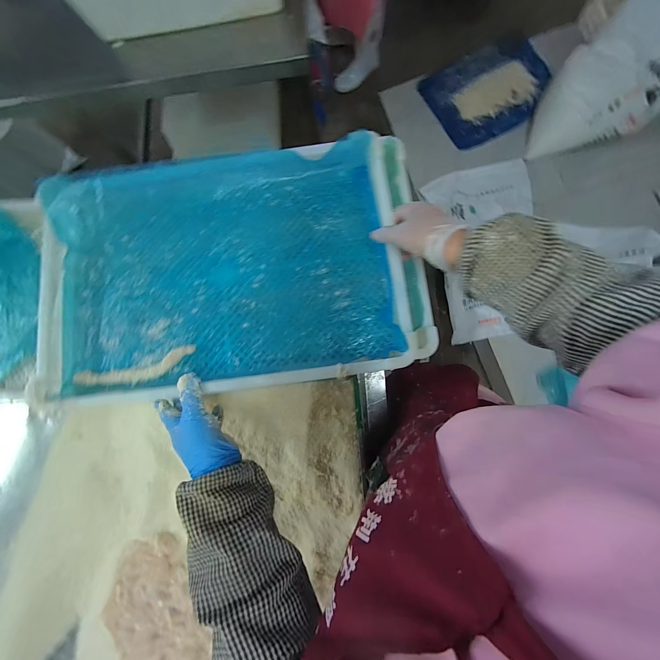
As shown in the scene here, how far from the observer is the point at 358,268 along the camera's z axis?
48.7 centimetres

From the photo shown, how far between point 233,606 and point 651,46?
1.923 m

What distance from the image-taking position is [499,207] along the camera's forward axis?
1.227 metres

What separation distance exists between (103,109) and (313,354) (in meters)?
1.459

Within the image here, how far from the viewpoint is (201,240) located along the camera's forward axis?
0.519 metres

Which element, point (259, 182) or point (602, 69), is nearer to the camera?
point (259, 182)

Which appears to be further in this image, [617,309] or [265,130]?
[265,130]

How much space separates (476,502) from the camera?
20.4cm

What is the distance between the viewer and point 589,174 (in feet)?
4.240

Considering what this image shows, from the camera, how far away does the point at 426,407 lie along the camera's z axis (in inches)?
17.45

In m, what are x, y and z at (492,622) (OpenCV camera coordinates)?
(0.088, 0.158, 0.155)

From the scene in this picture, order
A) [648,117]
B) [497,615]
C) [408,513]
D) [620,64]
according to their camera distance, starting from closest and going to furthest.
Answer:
[497,615]
[408,513]
[620,64]
[648,117]

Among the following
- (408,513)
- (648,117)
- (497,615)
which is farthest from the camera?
(648,117)

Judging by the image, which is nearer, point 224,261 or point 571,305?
point 571,305

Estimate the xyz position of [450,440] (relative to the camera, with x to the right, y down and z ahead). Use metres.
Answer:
(0.112, 0.103, 0.268)

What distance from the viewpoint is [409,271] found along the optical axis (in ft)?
1.558

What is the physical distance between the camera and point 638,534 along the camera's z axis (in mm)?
134

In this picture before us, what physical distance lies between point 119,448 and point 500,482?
656 mm

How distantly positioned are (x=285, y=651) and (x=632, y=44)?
72.79 inches

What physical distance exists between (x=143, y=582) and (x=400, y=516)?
53.3 cm

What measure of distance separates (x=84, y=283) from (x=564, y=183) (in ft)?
6.051

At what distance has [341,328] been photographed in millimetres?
467

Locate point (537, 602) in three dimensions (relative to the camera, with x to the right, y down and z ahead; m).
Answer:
(0.106, 0.140, 0.147)
